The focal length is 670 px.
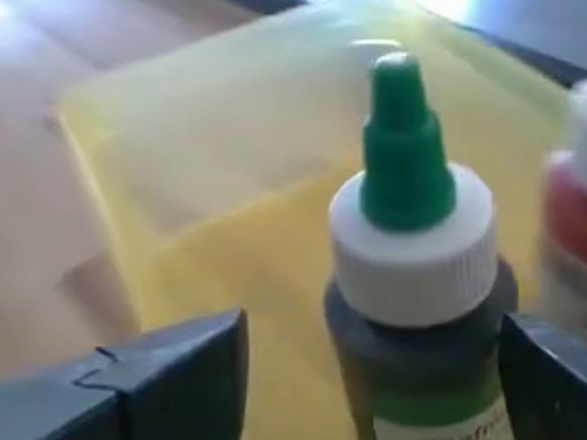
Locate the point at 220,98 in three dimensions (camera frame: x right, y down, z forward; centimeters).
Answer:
(-2.6, -4.4, 24.4)

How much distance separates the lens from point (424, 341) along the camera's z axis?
0.11 metres

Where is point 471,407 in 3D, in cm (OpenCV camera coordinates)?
(3.2, 3.3, 11.8)

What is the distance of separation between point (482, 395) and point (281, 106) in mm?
160

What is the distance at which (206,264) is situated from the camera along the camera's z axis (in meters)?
0.25

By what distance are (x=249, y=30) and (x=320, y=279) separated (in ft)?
0.30

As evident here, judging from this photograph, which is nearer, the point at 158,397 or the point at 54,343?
the point at 158,397

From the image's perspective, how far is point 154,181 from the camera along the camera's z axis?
25.1cm

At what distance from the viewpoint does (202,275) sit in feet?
0.80

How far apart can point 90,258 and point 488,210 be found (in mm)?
193

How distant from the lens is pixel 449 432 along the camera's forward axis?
12.2 cm

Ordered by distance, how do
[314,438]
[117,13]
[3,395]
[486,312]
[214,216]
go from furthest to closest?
[117,13]
[214,216]
[314,438]
[486,312]
[3,395]

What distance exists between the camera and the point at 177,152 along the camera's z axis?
0.25m

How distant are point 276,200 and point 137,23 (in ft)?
0.68

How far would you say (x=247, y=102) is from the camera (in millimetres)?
249

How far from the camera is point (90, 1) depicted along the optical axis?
1.505 ft

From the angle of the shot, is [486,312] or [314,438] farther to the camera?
[314,438]

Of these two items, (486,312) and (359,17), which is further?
(359,17)

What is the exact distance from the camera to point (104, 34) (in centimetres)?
41.6

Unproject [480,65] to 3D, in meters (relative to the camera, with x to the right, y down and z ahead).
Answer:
(0.060, -0.049, 0.212)

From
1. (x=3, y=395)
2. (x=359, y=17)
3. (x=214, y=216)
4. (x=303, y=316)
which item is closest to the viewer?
(x=3, y=395)

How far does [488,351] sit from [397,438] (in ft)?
0.09

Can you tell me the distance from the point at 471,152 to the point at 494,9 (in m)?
2.13
